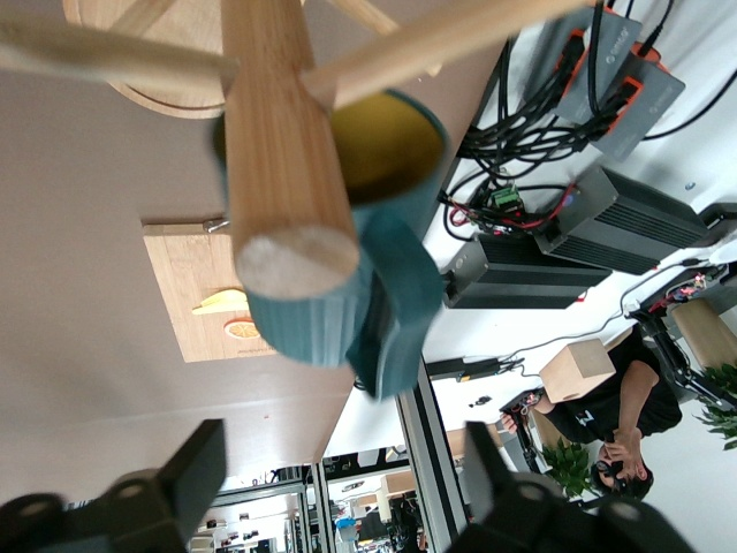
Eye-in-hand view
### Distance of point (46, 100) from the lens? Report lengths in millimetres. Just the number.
338

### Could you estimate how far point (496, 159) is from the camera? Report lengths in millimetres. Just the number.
477

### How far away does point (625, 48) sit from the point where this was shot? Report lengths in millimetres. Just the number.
372

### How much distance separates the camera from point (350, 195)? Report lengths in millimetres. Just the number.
115

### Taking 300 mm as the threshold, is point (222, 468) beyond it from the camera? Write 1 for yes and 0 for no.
0

